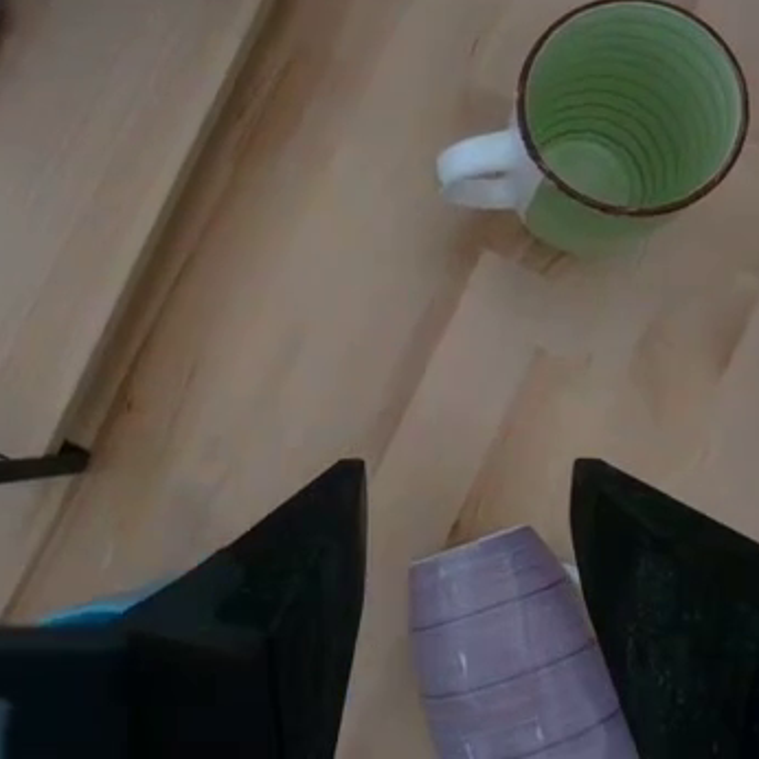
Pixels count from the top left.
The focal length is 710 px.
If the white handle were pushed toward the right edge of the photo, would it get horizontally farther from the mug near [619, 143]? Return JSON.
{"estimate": "no"}

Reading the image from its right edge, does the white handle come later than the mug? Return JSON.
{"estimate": "yes"}

